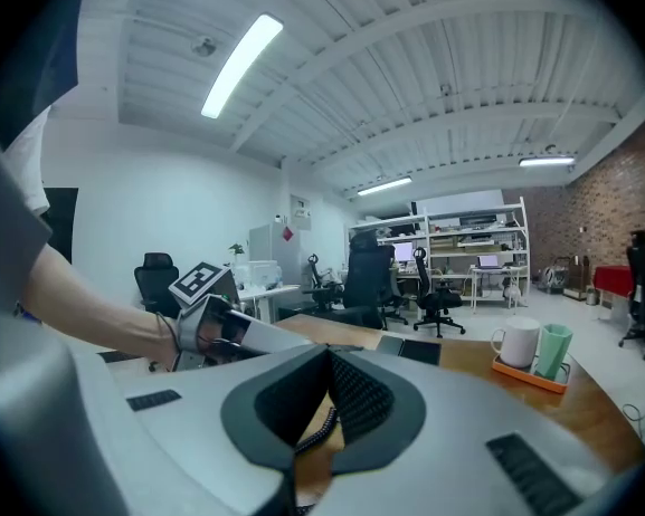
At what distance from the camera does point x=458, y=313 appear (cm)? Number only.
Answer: 218.5
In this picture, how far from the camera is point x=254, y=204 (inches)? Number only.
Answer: 96.7
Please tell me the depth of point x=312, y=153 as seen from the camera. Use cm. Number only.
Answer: 271.9
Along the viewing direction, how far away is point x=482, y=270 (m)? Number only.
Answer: 2.086
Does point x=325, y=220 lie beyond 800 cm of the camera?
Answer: no
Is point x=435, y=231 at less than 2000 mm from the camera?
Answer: no
